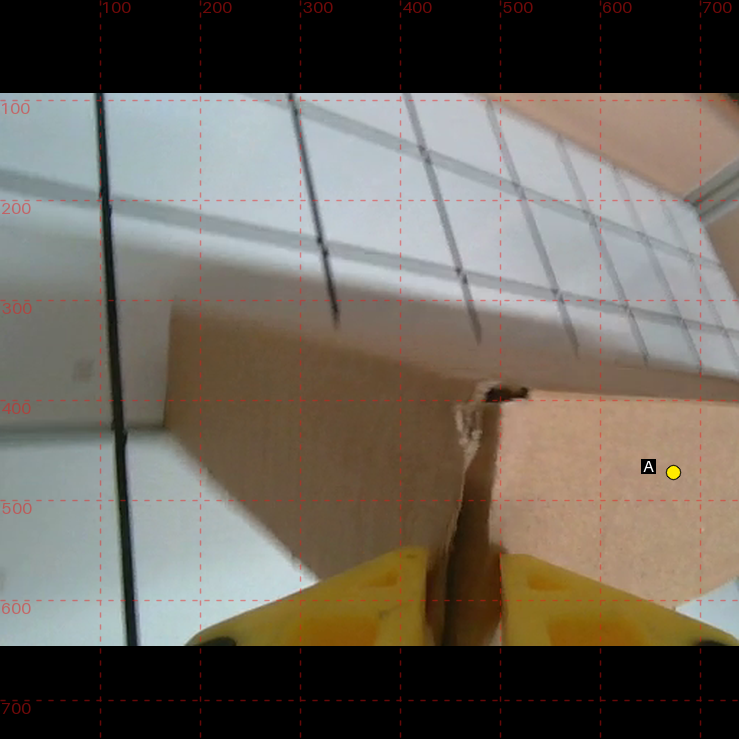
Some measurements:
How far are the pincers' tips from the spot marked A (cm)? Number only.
6.1
